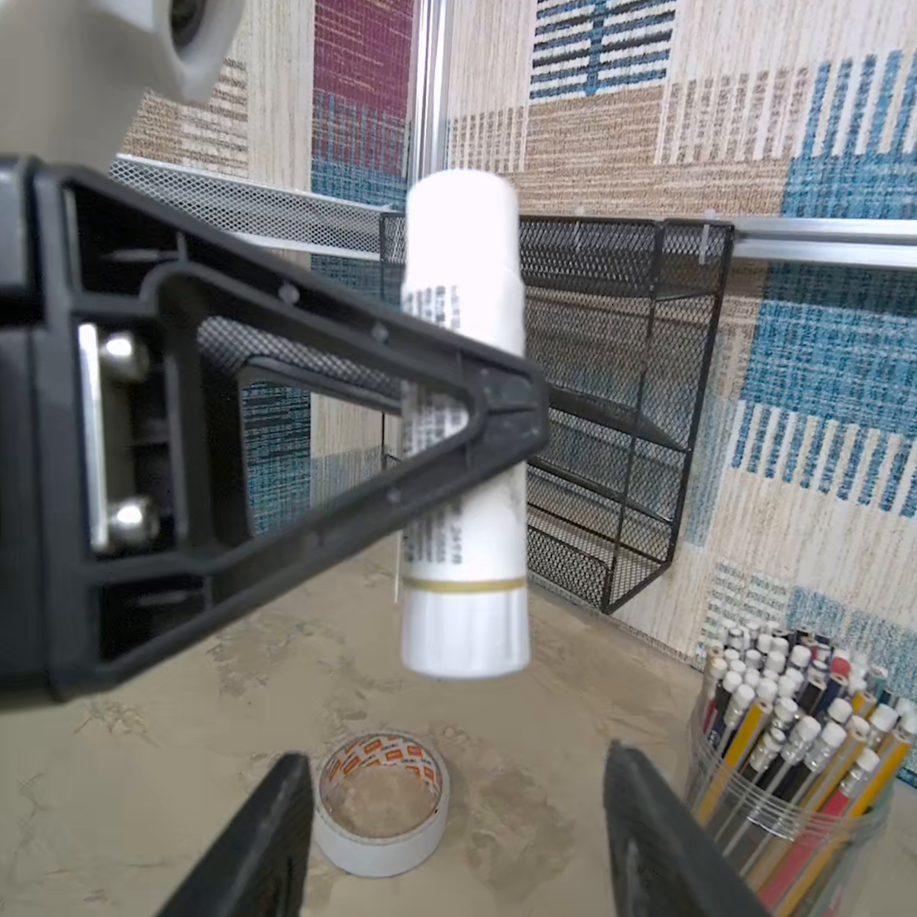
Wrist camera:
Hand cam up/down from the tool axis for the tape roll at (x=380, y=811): Down
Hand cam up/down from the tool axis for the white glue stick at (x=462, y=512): Up
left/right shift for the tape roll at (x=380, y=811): 2.0 inches left
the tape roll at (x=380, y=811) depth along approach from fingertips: 7.2 inches
